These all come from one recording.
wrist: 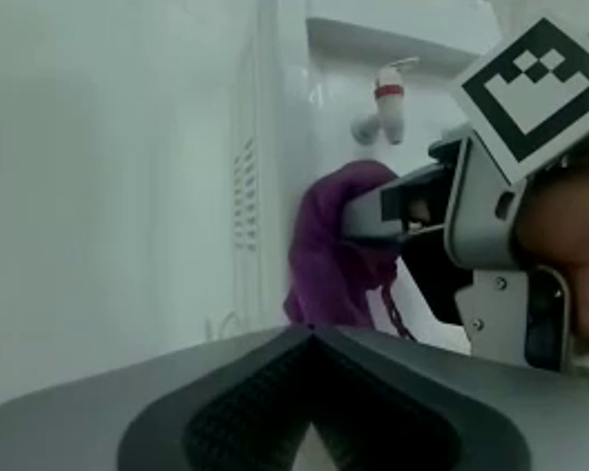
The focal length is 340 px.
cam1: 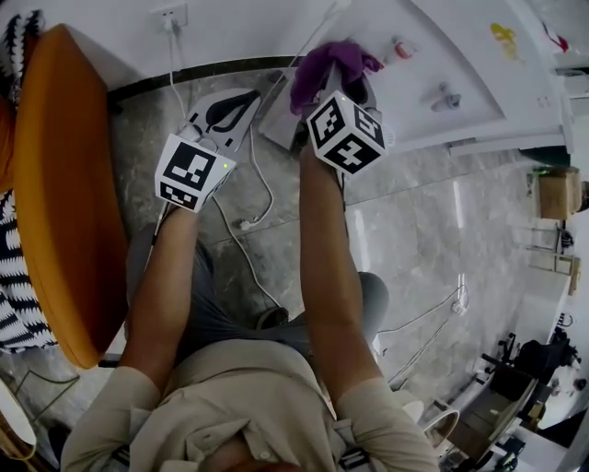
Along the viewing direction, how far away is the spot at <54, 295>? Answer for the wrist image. Around 33.2 centimetres.
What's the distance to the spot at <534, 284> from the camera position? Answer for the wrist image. Around 12.4 centimetres.
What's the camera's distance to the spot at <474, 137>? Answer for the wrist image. Around 13.5 centimetres.
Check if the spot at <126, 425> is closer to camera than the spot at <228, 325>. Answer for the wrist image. Yes.
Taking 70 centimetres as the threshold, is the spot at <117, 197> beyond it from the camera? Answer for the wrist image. No.
